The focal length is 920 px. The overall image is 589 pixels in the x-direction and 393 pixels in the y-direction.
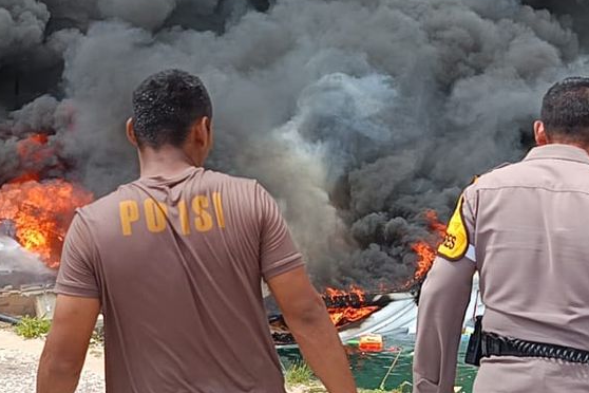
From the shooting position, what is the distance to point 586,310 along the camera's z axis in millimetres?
2989

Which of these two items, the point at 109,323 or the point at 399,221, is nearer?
the point at 109,323

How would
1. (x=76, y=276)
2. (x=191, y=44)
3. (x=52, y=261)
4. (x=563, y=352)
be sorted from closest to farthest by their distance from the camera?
(x=76, y=276) < (x=563, y=352) < (x=52, y=261) < (x=191, y=44)

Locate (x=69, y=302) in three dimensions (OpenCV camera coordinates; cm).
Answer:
(-63, 30, 258)

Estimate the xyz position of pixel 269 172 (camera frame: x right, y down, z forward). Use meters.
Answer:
(-0.66, -0.64, 24.55)

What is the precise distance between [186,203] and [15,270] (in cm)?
1744

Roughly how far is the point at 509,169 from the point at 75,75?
80.3 feet

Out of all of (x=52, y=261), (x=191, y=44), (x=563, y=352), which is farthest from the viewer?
(x=191, y=44)

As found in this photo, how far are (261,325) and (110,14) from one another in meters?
27.3

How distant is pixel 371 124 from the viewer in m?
24.6

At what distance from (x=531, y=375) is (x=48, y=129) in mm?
25595

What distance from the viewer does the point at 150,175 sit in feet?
8.72

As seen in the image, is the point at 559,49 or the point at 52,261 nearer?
the point at 52,261

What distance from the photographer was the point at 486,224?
3162mm

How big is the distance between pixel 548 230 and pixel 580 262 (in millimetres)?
140

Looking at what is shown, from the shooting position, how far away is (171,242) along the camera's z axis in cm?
253

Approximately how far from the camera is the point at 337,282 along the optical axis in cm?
2262

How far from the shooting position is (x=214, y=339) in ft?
8.50

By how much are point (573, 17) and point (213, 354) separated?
30554 millimetres

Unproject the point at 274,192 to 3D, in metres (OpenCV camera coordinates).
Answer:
(-0.51, -0.10, 24.09)

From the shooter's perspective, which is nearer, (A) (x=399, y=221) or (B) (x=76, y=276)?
(B) (x=76, y=276)

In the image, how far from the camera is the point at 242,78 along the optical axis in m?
26.4

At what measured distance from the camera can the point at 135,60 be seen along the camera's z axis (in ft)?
86.9
